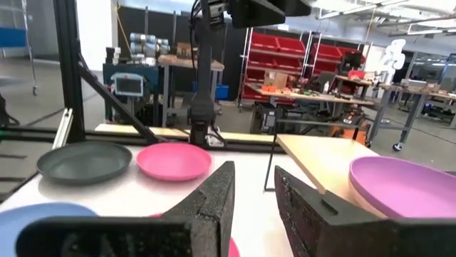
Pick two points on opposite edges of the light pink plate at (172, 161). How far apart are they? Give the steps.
Actual size ≈ 18.2 cm
Edge pixels: (137, 162), (211, 162)
Size in pixels = 211 - 137 = 74 px
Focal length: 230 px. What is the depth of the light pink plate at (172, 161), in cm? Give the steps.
Distance from the camera = focal length × actual size / size in pixels = 230 × 18.2 / 74 = 56.6 cm
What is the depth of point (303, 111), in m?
2.996
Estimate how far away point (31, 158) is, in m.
2.065
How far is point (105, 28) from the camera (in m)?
3.715
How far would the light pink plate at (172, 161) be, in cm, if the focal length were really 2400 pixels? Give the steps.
Distance from the camera = focal length × actual size / size in pixels = 2400 × 18.2 / 74 = 590.3 cm
